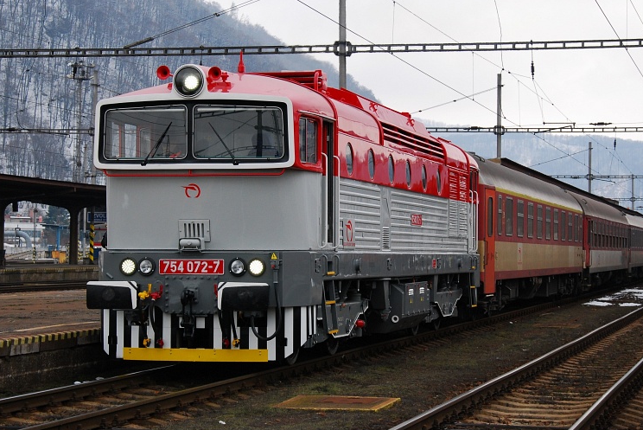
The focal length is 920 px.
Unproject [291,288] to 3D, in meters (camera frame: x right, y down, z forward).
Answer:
(-0.37, 0.91, 11.44)

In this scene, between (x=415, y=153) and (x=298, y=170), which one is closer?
(x=298, y=170)

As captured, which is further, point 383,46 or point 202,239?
point 383,46

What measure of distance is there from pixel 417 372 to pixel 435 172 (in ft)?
17.4

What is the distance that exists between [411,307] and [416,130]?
3.42m

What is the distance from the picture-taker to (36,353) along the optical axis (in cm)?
1231

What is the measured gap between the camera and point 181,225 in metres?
11.7

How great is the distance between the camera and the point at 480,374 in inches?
531

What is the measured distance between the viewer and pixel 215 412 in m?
10.2

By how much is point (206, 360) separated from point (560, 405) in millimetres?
4297

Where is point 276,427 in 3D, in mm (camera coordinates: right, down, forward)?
(-454, 2132, 9309)

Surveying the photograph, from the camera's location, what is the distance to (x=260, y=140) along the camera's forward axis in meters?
11.5

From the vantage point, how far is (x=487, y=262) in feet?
70.7

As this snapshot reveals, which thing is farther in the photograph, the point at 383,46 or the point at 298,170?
the point at 383,46

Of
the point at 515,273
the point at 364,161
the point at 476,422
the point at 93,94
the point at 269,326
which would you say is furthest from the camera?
the point at 93,94

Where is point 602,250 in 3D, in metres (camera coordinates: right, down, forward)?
(11.89, 1.50, 38.70)

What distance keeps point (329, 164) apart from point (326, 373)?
297 cm

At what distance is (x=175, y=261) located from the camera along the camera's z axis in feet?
38.0

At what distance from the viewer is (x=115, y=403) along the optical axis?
10602mm

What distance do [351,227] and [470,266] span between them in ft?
24.4

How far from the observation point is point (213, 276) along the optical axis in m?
11.4

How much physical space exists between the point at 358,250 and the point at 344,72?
418 inches

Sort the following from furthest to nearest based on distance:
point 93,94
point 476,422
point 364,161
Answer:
1. point 93,94
2. point 364,161
3. point 476,422
